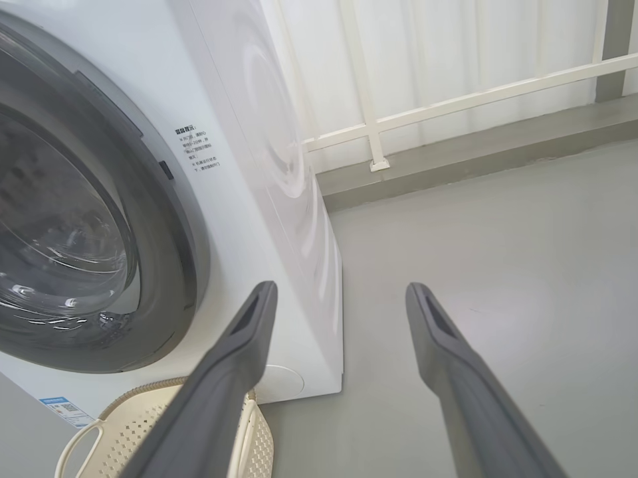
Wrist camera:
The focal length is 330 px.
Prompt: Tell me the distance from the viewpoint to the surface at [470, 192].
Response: 1.111 m

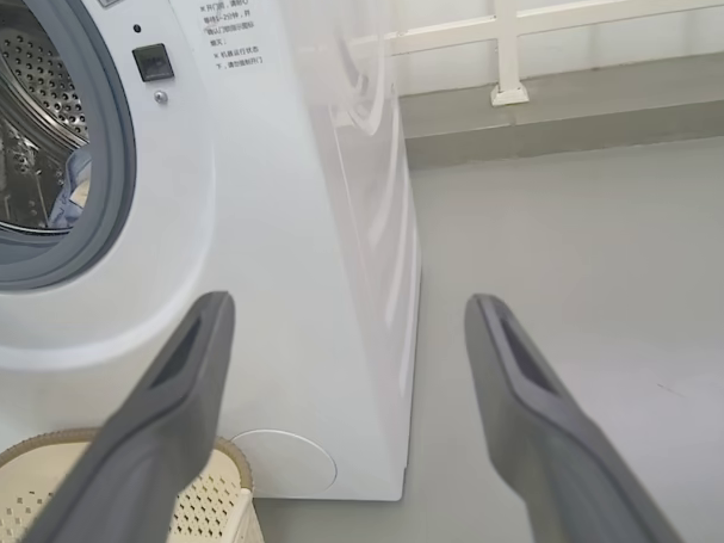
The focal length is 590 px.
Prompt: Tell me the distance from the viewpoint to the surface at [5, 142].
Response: 0.764 m

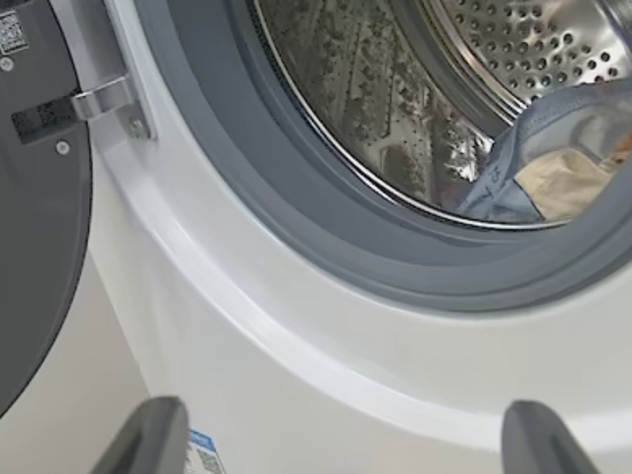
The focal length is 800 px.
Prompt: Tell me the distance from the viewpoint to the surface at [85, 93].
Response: 0.513 m

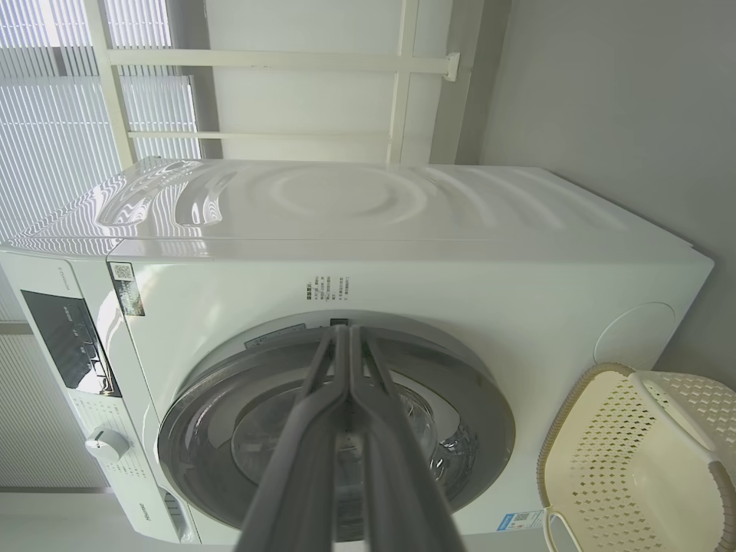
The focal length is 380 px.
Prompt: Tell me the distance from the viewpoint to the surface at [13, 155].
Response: 1.294 m

